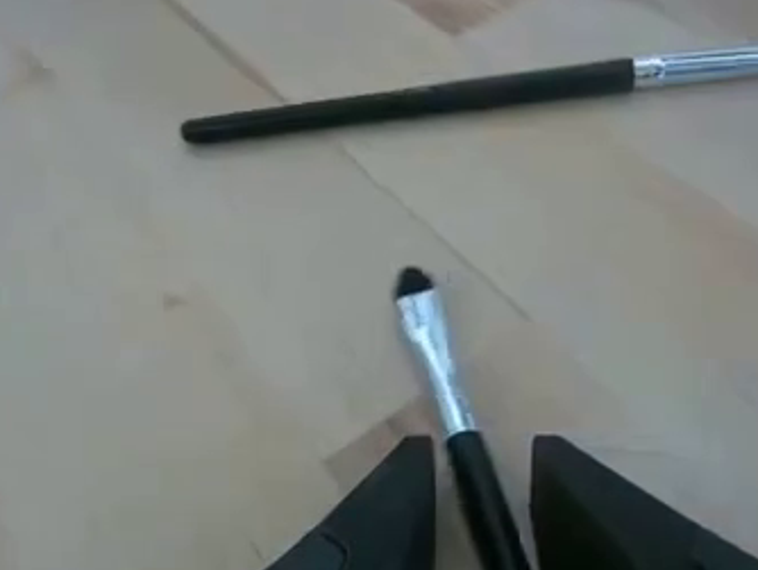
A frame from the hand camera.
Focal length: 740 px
Nudge the long handle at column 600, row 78 a little leftward in the picture: are the silver ferrule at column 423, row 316 and the long handle then closer together or further apart?
Answer: Closer together
Between saying the long handle is on the photo's right and saying it is on the photo's left, which is the mistake, the first or the second?
Answer: The second
